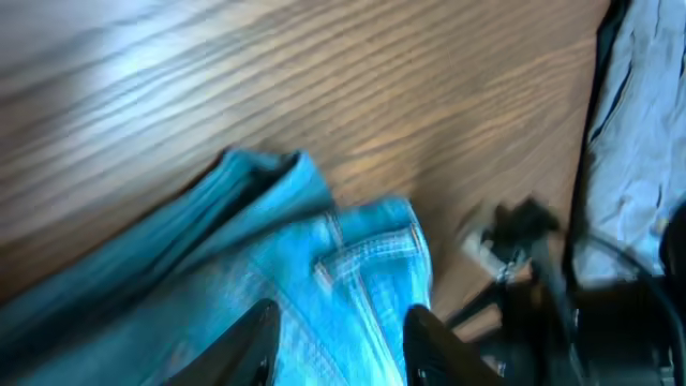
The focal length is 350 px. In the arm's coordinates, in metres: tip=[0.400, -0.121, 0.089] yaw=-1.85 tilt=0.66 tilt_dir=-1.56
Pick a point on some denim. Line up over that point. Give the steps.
Denim: pixel (253, 240)
Spot straight below the gripper: (230, 223)
Offset right in the picture ~ 0.008 m
Offset up in the picture ~ -0.009 m
Picture right, in the arm's axes = (cos(yaw), sin(yaw)) = (cos(-1.85), sin(-1.85)) = (-0.276, -0.961)
Picture up, in the arm's axes = (-sin(yaw), cos(yaw)) = (0.961, -0.276)
Move = offset right * picture right + offset up * picture up = 0.008 * (-0.276, -0.961) + (-0.009) * (0.961, -0.276) = (-0.011, -0.005) m
Goal = tip + move = (0.400, -0.121) + (-0.011, -0.005) = (0.389, -0.126) m
Distance to move = sqrt((-0.011)**2 + (-0.005)**2) = 0.012 m
Lined up to begin with (within 0.02 m)? 0.012 < 0.02, so yes
